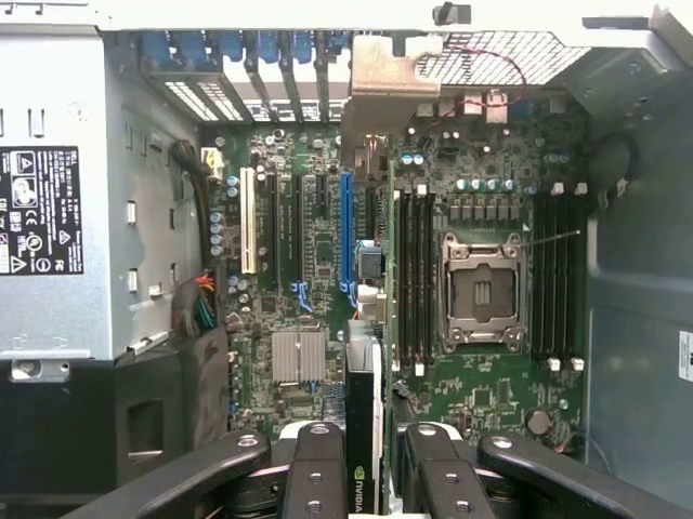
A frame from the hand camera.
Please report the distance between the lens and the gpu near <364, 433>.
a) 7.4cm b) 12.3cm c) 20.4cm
b
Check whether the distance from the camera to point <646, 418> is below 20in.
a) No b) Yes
b
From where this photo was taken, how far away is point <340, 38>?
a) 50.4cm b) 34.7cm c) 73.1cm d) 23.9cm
d
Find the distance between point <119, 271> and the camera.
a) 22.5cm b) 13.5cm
a
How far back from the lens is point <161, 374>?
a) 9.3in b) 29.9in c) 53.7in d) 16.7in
a
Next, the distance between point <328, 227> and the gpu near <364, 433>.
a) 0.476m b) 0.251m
b
